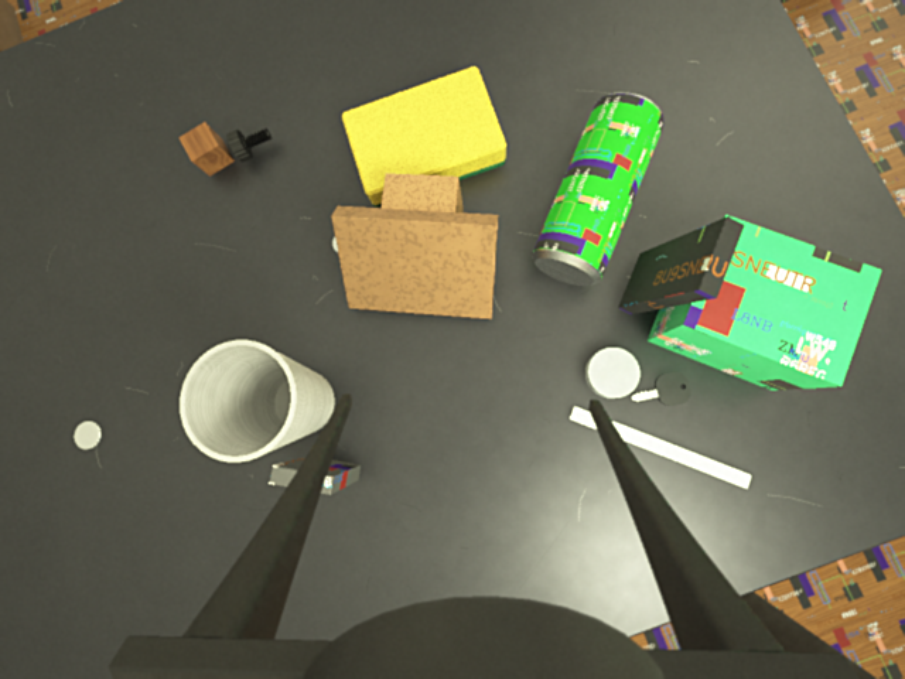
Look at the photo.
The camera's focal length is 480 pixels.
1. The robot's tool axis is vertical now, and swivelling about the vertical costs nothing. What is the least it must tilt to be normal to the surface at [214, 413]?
84°.
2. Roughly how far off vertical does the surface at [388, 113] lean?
90°.
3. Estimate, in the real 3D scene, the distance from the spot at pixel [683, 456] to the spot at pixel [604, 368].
85 mm.
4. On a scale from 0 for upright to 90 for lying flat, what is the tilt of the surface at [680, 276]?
14°.
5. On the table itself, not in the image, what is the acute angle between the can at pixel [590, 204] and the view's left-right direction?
67°.
